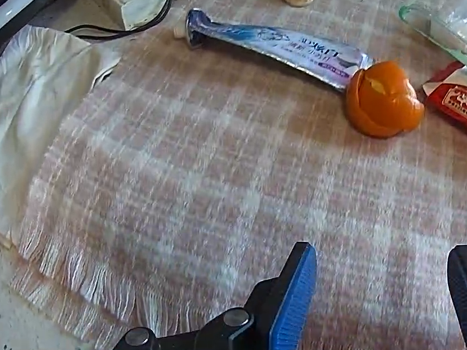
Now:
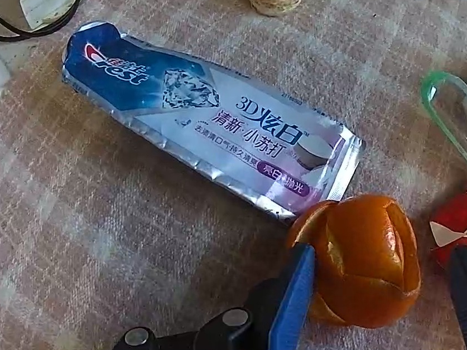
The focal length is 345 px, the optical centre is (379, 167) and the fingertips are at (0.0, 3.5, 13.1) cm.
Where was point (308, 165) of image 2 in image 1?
[346, 65]
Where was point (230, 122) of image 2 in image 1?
[298, 46]
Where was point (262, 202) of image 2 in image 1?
[324, 79]
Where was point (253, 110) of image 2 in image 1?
[308, 42]
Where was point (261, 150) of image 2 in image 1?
[318, 58]
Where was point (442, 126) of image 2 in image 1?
[418, 30]
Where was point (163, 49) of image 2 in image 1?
[242, 24]
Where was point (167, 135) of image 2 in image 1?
[266, 49]
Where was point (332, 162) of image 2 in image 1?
[359, 64]
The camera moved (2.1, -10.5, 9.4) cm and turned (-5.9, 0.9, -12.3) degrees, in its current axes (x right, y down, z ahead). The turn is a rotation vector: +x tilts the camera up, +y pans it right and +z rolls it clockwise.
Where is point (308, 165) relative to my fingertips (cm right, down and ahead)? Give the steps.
Same point in image 1: (346, 65)
Lens distortion: small
Corrected for the turn = (346, 65) rotated by (5.9, -0.9, 12.3) degrees = (366, 20)
Parallax in y = 20 − 165 = -145 px
Pixels from centre = 20 − 167 = -147 px
Depth = (focal length × move down − pixels from centre × move ahead) ÷ parallax = (345 × (-10.5) − (-147) × 9.4) ÷ (-145) = (-3622.5 − (-1381.8)) ÷ (-145) = -2240.7 ÷ (-145) = 15.5 cm
Right of the camera = (x − centre x) × depth ÷ focal length = (308 − 379) × 15.5 ÷ 345 = -3.2 cm
Down from the camera = (y − centre y) × depth ÷ focal length = (165 − 167) × 15.5 ÷ 345 = -0.1 cm
From the fingertips = (right, down, depth) − fingertips = (-3.2, -0.1, 15.5) − (0.0, 3.5, 13.1) = (-3.2, -3.6, 2.4) cm
Between the fingers? no
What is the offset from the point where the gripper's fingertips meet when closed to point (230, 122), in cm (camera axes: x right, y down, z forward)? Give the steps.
Same point in image 1: (298, 46)
Lens distortion: too large to triangulate
Depth by eye ≈ 13.2 cm
Right of the camera ≈ -6.2 cm
Down from the camera ≈ -1.8 cm
From the fingertips = (right, down, depth) − fingertips = (-6.2, -1.8, 13.2) − (0.0, 3.5, 13.1) = (-6.2, -5.3, 0.1) cm
Between the fingers? no
